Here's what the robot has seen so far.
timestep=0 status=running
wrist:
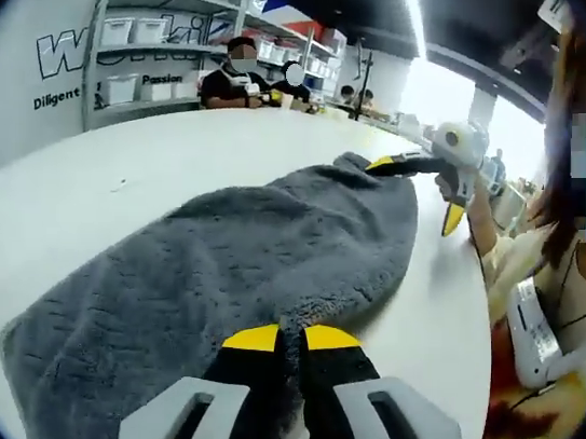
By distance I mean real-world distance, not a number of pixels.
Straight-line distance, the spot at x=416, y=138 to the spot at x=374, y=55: 3615 mm.
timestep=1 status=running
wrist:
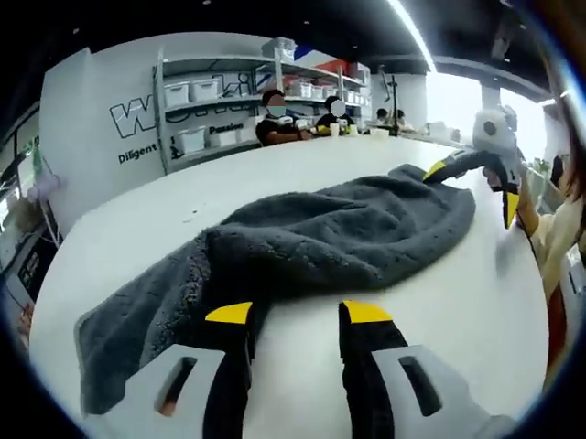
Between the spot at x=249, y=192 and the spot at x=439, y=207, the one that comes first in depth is the spot at x=439, y=207.
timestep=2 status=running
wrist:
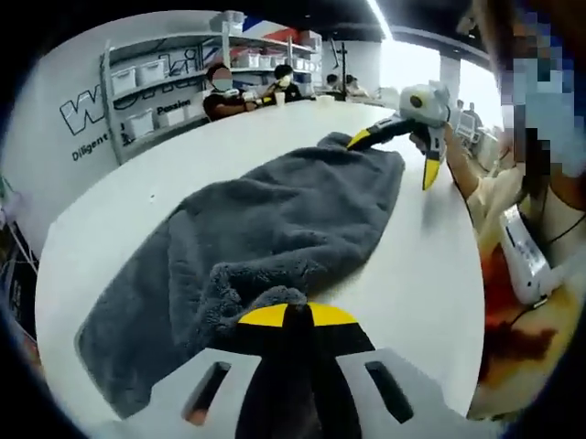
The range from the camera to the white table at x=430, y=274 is 178 mm.
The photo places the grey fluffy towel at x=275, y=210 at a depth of 265 mm.
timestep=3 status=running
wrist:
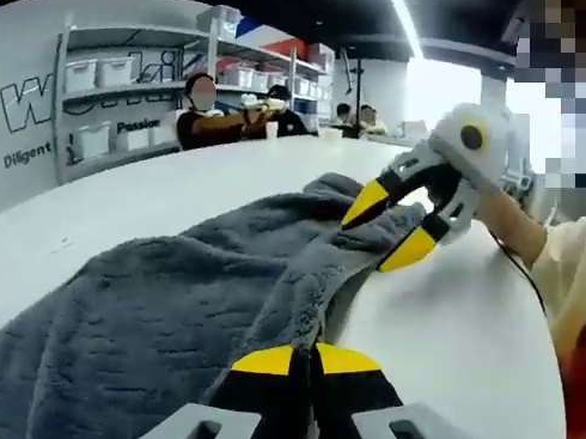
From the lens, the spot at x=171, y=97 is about 2485 mm away.
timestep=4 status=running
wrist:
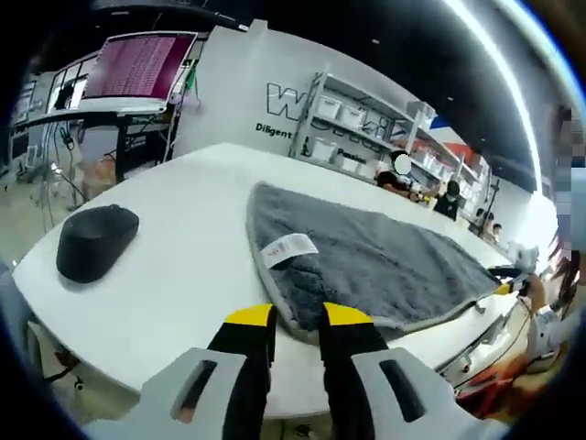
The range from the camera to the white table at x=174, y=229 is 172 mm.
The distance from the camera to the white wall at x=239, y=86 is 2139 mm.
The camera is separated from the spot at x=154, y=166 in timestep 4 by 321 mm.
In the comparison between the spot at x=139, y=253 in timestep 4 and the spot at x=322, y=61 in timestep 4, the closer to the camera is the spot at x=139, y=253 in timestep 4.
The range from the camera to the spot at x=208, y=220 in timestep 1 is 307 mm.
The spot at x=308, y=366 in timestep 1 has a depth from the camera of 104 mm.
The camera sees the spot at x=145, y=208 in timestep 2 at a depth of 299 mm.
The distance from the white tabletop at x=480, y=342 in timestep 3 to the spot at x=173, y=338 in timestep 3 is 230 mm.
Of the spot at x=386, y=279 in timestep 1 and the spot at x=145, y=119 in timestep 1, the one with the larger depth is the spot at x=145, y=119 in timestep 1.
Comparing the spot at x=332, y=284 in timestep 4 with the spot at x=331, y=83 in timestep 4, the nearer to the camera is the spot at x=332, y=284 in timestep 4.
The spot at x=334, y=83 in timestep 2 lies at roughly 3289 mm from the camera.
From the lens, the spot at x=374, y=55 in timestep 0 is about 4702 mm away.
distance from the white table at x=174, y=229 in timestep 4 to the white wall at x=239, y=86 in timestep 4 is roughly 2780 mm
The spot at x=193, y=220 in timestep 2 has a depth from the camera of 250 mm.
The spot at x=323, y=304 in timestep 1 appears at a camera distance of 149 mm.
